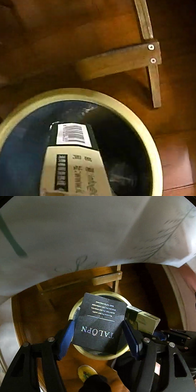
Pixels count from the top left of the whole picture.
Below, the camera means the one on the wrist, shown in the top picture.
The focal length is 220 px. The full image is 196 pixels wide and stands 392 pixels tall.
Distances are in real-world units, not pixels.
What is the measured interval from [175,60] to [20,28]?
0.484 m

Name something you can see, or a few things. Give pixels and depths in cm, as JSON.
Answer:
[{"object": "bin", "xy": [154, 160], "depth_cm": 23.3}, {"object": "flattened carton", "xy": [75, 178], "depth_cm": 9.2}]

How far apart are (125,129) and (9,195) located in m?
0.199

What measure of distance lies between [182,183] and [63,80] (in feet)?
1.072

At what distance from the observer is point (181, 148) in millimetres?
455

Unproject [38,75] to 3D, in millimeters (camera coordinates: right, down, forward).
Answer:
(-106, -44, 392)

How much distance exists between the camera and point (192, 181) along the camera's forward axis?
1.402 ft

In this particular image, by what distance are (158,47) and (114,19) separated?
28.6 centimetres

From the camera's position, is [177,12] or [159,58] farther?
[177,12]

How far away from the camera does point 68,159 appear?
106 millimetres

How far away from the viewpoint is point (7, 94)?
40.8cm

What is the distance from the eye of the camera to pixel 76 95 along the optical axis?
0.284m

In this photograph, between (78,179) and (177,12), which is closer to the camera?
(78,179)

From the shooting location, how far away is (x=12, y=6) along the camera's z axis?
0.731 metres

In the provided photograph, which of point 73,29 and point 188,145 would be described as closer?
point 188,145

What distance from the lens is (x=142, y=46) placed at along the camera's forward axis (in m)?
0.373

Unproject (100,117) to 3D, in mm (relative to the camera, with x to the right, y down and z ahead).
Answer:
(3, 29, 325)

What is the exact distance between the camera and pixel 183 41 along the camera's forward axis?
54.1 centimetres
